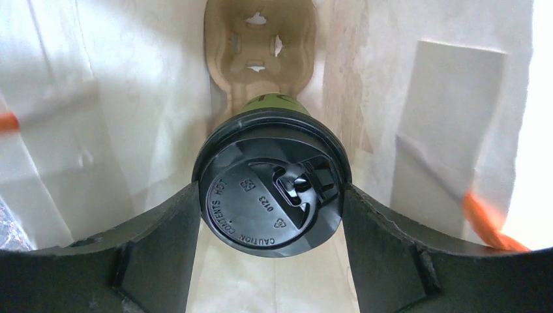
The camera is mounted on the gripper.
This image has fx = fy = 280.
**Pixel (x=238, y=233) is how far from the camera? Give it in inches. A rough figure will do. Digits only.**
6

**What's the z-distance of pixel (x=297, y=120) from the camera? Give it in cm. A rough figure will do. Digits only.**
14

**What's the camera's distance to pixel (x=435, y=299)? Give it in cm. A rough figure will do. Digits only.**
6

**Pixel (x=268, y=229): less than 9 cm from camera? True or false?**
False.

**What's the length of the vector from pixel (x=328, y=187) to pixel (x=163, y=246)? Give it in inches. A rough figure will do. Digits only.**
3

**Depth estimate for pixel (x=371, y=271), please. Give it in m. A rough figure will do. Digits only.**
0.10

